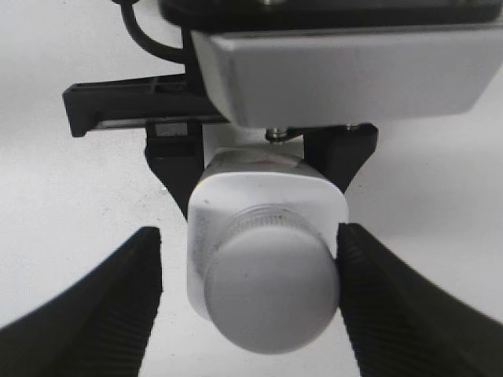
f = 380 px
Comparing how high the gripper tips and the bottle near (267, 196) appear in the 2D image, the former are lower.
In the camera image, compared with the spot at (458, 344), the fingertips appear higher.
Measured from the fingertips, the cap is 2 centimeters away.
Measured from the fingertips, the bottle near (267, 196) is 2 centimeters away.
